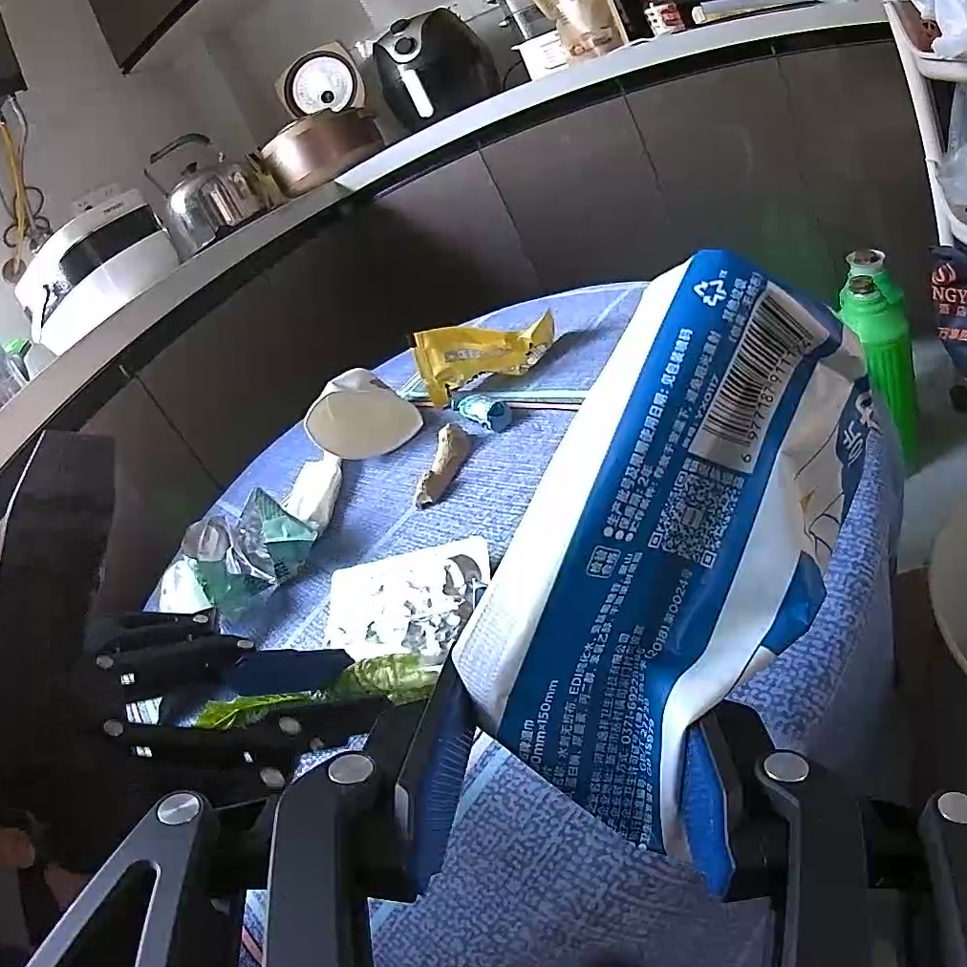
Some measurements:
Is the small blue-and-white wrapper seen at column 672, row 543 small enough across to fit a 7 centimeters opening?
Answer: Yep
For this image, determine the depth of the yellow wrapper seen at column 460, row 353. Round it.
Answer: 39 centimeters
